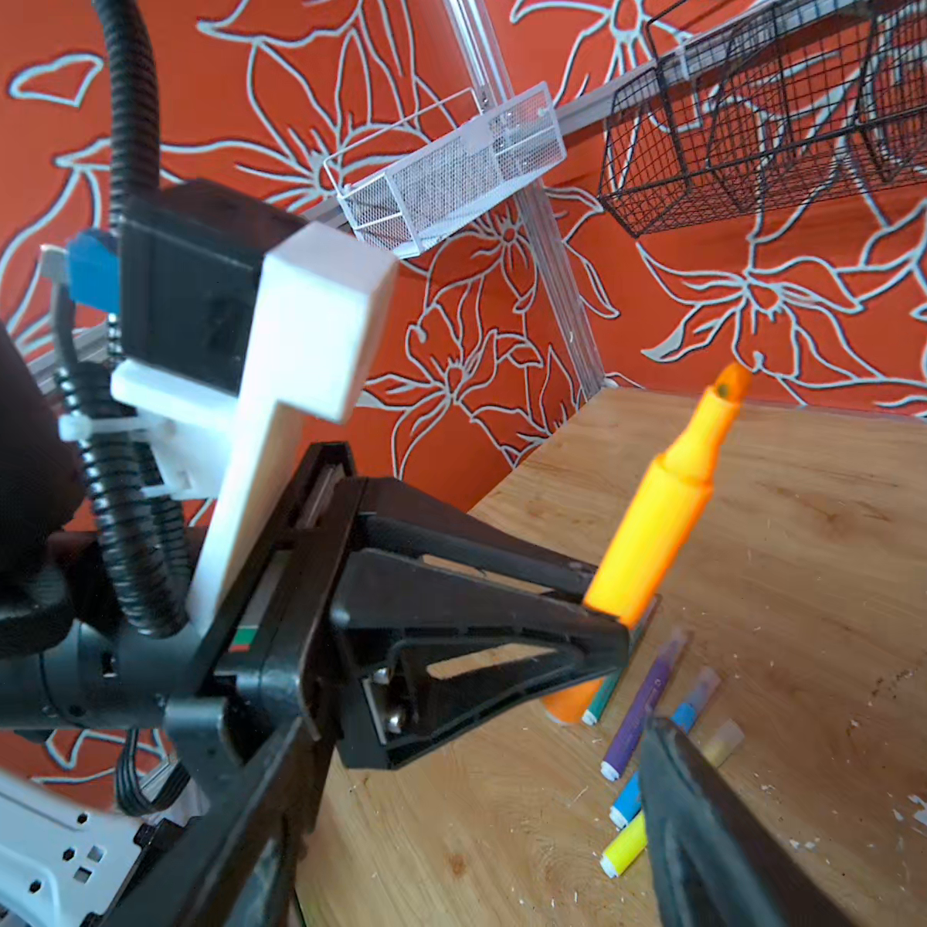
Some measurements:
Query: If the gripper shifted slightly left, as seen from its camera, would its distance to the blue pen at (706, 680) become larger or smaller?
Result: larger
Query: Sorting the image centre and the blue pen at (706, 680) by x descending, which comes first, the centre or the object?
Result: the object
